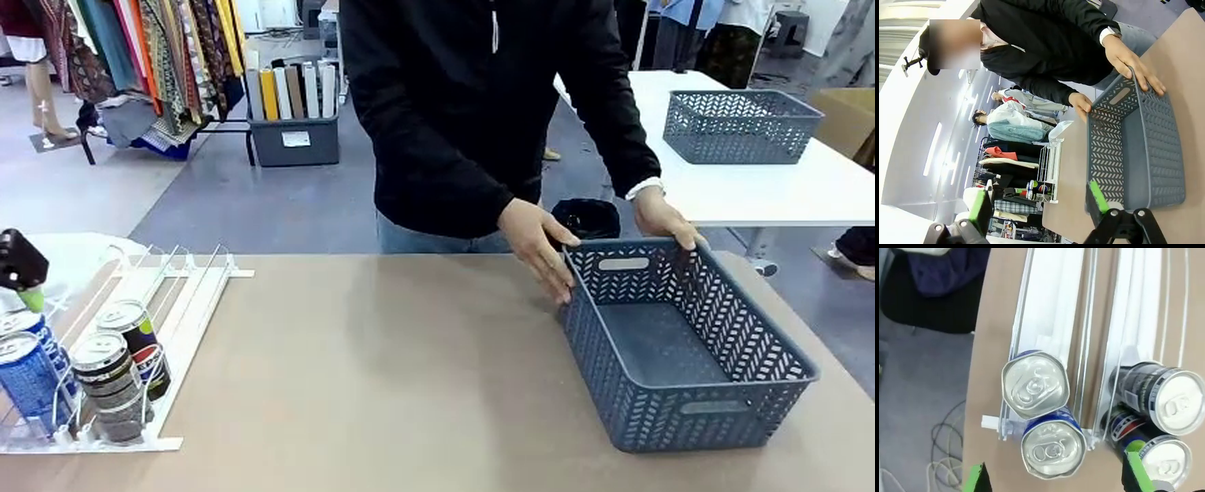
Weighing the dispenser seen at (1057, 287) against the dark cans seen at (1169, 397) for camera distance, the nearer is the dark cans.
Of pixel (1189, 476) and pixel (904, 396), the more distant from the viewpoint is pixel (904, 396).
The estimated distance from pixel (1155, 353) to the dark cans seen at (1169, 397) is 0.162 m.
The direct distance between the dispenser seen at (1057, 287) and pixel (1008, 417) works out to 0.184 m.
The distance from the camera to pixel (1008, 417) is 0.318 m.
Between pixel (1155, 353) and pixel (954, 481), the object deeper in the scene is pixel (954, 481).
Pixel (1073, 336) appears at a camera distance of 0.318 m.
